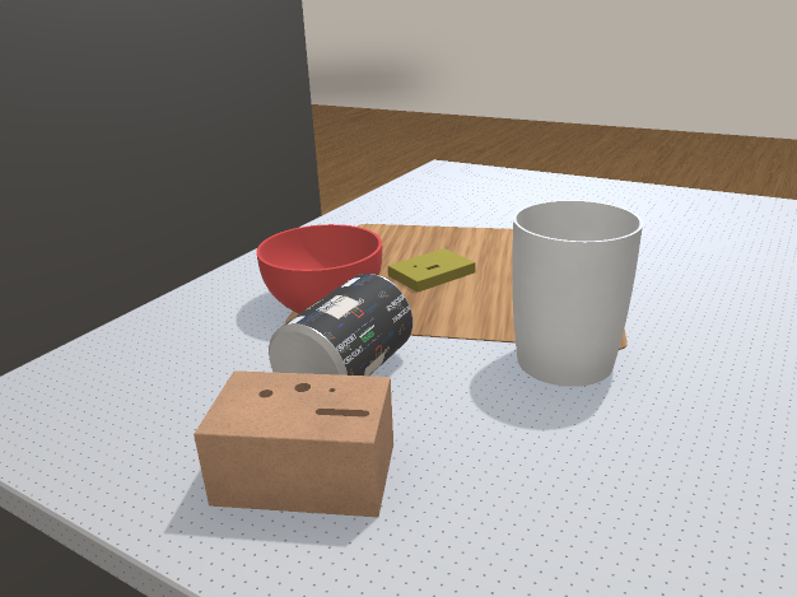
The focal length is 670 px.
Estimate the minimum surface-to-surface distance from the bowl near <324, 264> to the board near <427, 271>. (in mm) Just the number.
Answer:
35
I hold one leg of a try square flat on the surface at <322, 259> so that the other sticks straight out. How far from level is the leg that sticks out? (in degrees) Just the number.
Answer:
25
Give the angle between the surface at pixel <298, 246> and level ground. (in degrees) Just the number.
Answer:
82
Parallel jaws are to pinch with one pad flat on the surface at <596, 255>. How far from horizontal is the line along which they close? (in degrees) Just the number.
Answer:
0
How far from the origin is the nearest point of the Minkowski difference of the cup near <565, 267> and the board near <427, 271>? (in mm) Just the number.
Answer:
146
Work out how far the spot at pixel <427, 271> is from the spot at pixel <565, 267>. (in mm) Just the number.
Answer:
251
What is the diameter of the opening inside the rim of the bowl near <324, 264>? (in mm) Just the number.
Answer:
117
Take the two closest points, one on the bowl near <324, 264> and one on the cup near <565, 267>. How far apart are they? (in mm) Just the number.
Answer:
144
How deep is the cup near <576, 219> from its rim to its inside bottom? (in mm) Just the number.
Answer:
121
